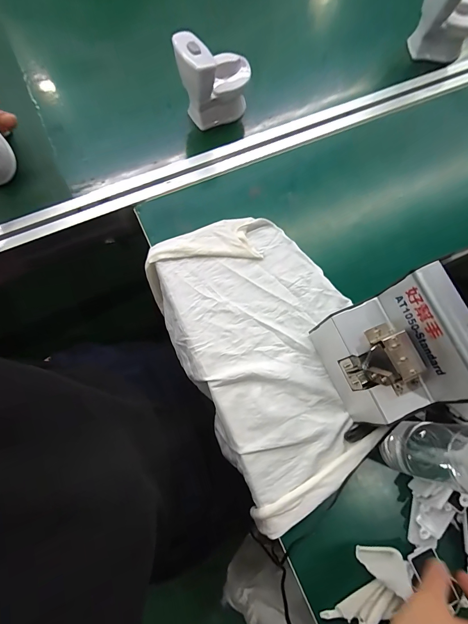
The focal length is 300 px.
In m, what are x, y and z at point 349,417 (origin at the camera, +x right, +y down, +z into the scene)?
(0.143, 0.133, 0.363)

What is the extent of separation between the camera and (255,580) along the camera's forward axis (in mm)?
672

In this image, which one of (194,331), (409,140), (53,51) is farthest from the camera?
(53,51)

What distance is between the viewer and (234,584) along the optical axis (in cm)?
70.3

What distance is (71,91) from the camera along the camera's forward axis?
913 mm

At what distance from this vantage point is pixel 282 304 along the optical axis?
40.9 centimetres

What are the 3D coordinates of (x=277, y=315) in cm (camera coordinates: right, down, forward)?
(5.7, 0.9, 40.5)

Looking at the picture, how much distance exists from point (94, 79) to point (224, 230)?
758mm

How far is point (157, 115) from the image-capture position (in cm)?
104.5

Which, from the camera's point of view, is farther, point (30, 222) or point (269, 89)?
point (269, 89)

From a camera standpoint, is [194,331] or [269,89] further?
[269,89]

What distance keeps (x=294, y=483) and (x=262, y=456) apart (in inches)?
1.86

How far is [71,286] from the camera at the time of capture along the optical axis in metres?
0.993

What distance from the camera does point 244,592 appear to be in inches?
26.26

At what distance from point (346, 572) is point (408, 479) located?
0.130 meters

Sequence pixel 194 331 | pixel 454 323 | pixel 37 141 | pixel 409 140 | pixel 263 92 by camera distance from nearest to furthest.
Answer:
pixel 454 323, pixel 194 331, pixel 409 140, pixel 37 141, pixel 263 92

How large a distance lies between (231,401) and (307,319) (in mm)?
148

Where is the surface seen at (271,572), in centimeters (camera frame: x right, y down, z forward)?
(9.4, 66.1, 68.4)

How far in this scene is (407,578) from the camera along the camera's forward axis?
0.963 feet

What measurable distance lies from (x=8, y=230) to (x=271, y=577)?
900mm

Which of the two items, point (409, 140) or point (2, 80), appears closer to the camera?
point (409, 140)

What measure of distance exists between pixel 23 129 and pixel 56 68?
0.240 m

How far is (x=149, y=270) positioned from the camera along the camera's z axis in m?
0.430
